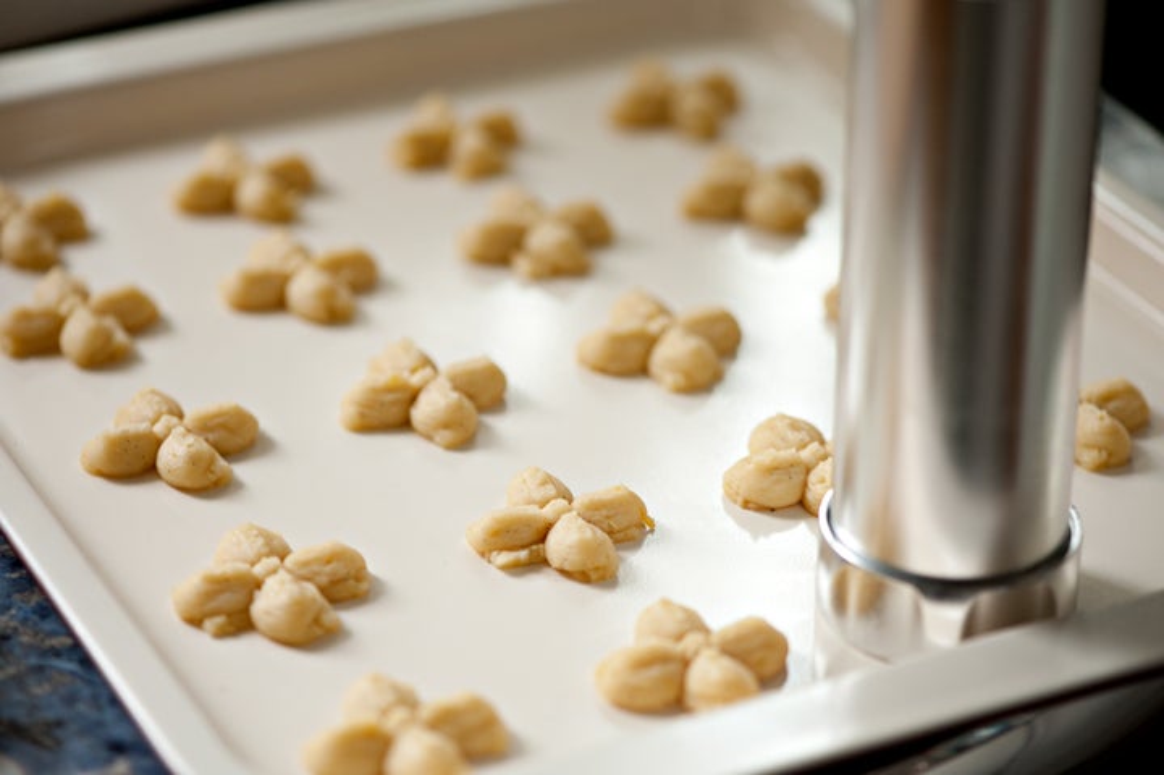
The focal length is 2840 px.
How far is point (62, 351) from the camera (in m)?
0.620
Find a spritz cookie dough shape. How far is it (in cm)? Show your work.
Location: (272, 588)
Endpoints: (170, 596), (371, 580)
Apparent size = √((371 − 170)² + (596 − 580)²) = 202 px
Physical size ≈ 3.7 cm
Distance = focal length × physical size ÷ apparent size = 2840 × 3.7 ÷ 202 = 52.0 cm
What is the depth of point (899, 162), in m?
0.460
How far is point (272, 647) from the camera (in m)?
0.517
